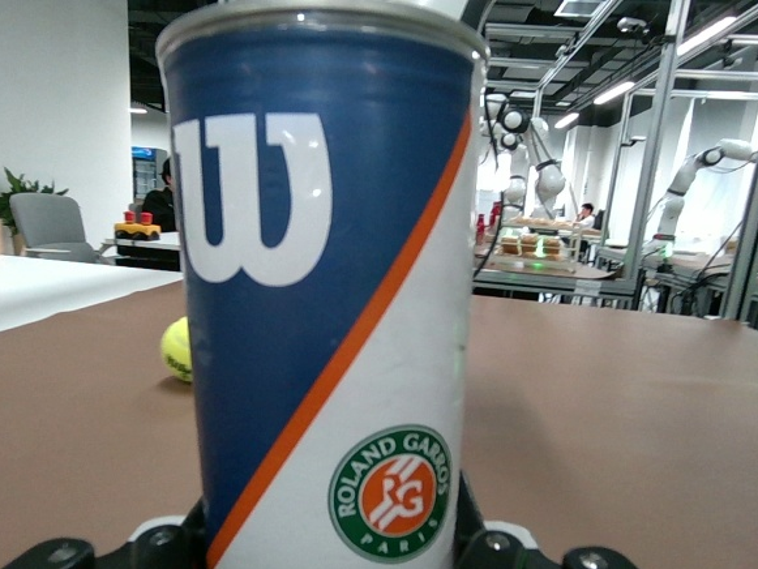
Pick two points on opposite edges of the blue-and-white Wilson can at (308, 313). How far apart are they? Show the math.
Real size ≈ 5.8 cm
Opposite edges: (188, 313), (467, 313)
Size in the image = 467 − 188 = 279 px
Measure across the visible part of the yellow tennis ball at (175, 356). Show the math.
Real size ≈ 5.0 cm
Opposite edges: (173, 323), (177, 377)
Size in the image = √((177 − 173)² + (377 − 323)²) = 54 px
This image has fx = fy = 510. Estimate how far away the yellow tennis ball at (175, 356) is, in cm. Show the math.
Depth = focal length × real size ÷ size in the image = 510 × 5.0 ÷ 54 = 47.2 cm
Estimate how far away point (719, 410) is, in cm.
53.6
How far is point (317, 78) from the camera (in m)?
0.083
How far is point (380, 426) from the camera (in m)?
0.099
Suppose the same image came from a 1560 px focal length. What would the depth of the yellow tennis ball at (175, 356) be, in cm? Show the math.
Depth = focal length × real size ÷ size in the image = 1560 × 5.0 ÷ 54 = 144.4 cm
